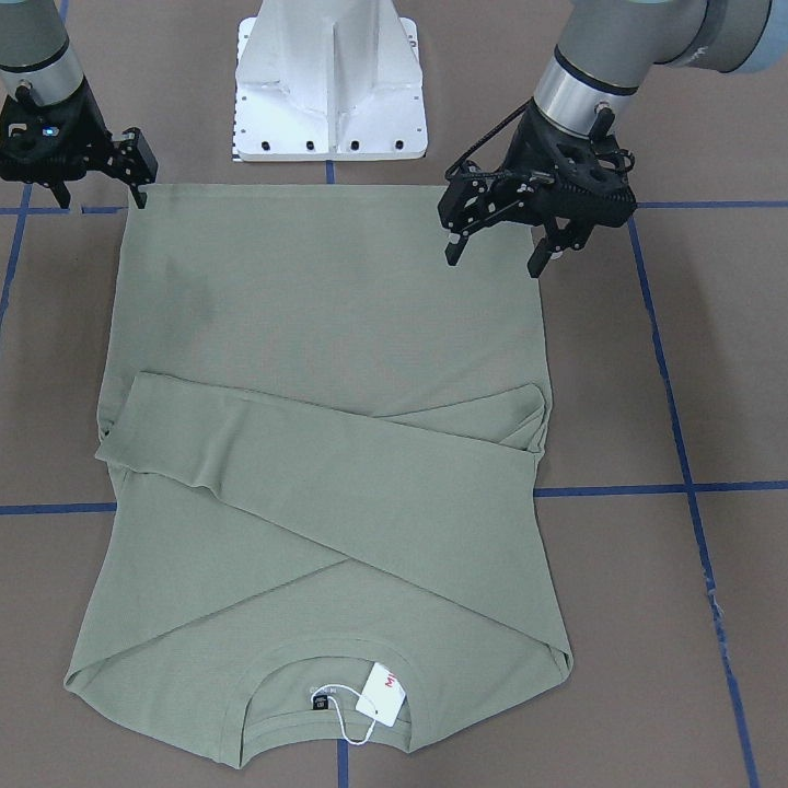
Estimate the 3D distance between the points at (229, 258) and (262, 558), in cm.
38.6
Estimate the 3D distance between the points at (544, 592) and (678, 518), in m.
0.185
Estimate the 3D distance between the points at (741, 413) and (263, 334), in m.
0.581
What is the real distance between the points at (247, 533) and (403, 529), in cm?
16.6
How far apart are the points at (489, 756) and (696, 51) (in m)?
0.649
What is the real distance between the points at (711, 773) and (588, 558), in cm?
22.9
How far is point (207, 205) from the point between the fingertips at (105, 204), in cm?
13.7
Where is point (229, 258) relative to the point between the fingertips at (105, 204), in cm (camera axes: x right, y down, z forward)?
13.6, 5.5, 5.5
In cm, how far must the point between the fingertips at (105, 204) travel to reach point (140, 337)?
16.4
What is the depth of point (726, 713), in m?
0.755
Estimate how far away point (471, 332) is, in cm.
92.8
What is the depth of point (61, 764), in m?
0.715
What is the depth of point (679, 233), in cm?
101.1
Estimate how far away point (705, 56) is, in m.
0.597
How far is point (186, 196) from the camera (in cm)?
99.3
